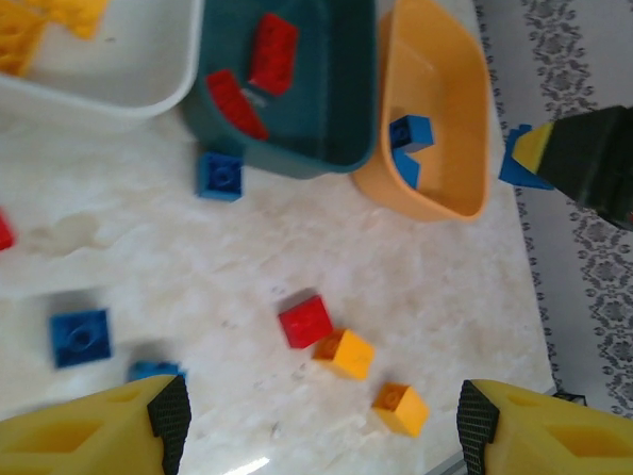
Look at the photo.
Q: Is it correct to say that the small blue brick at [80, 334] sits nearer to the camera than the red lego at [277, 38]?
(1) yes
(2) no
A: 1
Q: Would taping a card over the right half of the image leave the small blue brick at [80, 334] mostly uncovered?
(1) yes
(2) no
A: 1
Q: If a sensor reports each object's distance from the lens in meters, which reading would be lower, the small blue brick at [80, 334] or the red lego at [277, 38]?
(1) the small blue brick
(2) the red lego
A: 1
